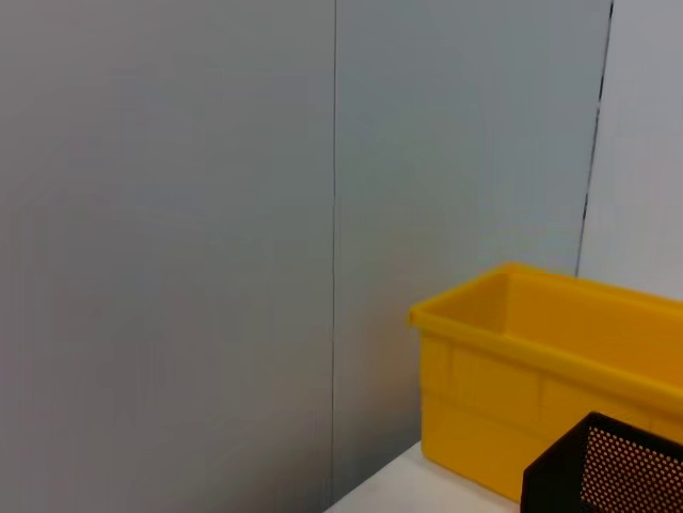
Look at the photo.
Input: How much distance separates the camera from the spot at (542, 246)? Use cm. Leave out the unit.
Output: 67
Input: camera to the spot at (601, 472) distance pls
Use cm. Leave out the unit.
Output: 33
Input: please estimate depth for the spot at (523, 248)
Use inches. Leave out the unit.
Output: 25
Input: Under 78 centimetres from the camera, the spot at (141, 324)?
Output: Yes
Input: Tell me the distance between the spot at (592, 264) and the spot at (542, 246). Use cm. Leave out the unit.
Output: 11
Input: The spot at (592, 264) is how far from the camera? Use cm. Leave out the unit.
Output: 74
